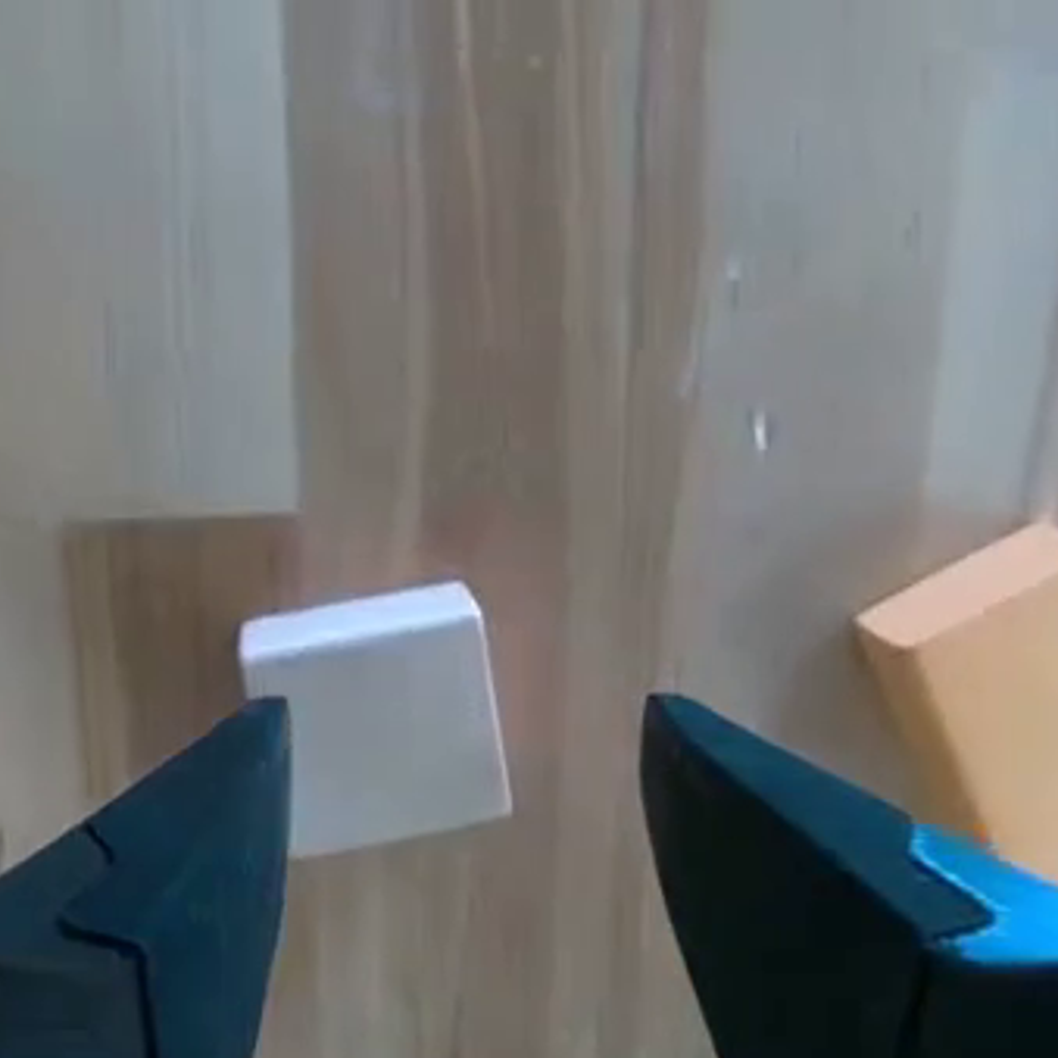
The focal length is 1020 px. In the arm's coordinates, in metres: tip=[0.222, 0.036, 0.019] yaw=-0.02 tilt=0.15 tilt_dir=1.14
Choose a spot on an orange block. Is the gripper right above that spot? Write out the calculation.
Orange block: at (1034, 725)
Where the gripper would land: (453, 666)
Error right in the image ≈ 0.080 m
Error up in the image ≈ -0.009 m
Image right, in the arm's axes = (cos(yaw), sin(yaw)) = (cos(-0.02), sin(-0.02)) = (1.000, -0.020)
Image up, in the arm's axes = (-sin(yaw), cos(yaw)) = (0.020, 1.000)
Move = error right × image right + error up × image up = 0.080 × (1.000, -0.020) + (-0.009) × (0.020, 1.000) = (0.080, -0.011) m
Target = tip + move = (0.222, 0.036) + (0.080, -0.011) = (0.302, 0.025) m
Distance to move = √(0.080² + (-0.011)²) = 0.081 m
Lined up (within 0.02 m)? 0.081 ≥ 0.02, so no
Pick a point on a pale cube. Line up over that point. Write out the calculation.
Pale cube: at (369, 719)
Where the gripper would land: (453, 666)
Error right in the image ≈ -0.011 m
Error up in the image ≈ -0.007 m
Image right, in the arm's axes = (cos(yaw), sin(yaw)) = (cos(-0.02), sin(-0.02)) = (1.000, -0.020)
Image up, in the arm's axes = (-sin(yaw), cos(yaw)) = (0.020, 1.000)
Move = error right × image right + error up × image up = -0.011 × (1.000, -0.020) + (-0.007) × (0.020, 1.000) = (-0.011, -0.007) m
Target = tip + move = (0.222, 0.036) + (-0.011, -0.007) = (0.211, 0.029) m
Distance to move = √((-0.011)² + (-0.007)²) = 0.013 m
Lined up before the move (within 0.02 m)? 0.013 < 0.02, so yes
